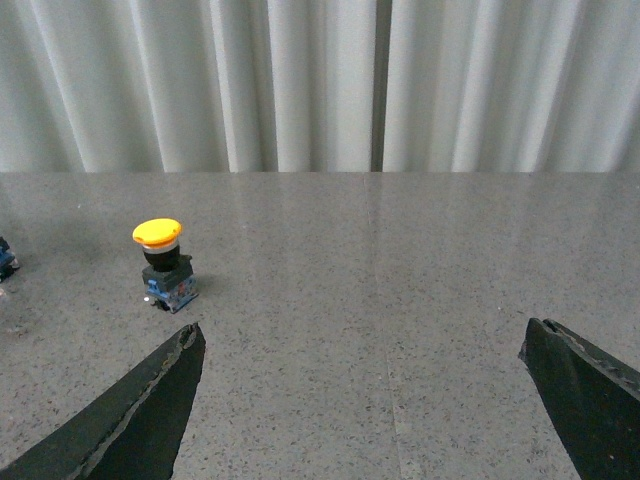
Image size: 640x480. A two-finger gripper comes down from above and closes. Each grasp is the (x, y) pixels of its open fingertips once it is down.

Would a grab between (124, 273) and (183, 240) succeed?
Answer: Yes

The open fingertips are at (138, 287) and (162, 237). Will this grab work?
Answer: Yes

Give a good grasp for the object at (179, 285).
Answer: [[127, 266], [198, 250]]

